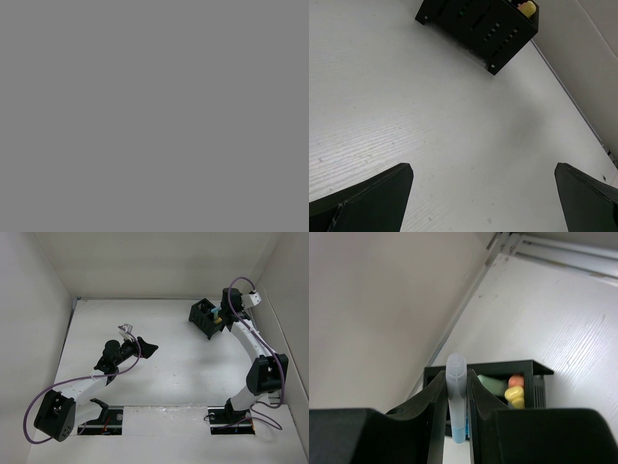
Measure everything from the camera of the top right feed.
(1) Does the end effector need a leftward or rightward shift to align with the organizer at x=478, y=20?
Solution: Left
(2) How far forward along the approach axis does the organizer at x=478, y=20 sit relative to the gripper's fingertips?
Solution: Approximately 35.5 centimetres
